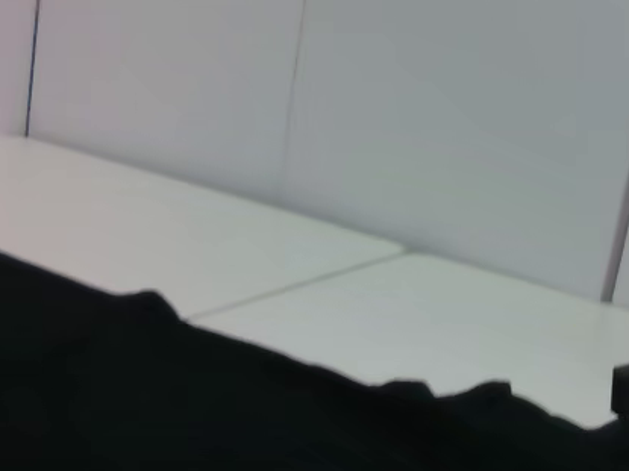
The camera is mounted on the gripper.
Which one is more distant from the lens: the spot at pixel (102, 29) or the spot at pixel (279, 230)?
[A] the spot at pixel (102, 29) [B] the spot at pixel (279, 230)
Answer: A
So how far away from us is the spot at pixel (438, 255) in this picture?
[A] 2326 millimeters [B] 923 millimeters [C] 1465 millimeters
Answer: B
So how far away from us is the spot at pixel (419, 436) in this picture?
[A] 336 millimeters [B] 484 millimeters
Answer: B
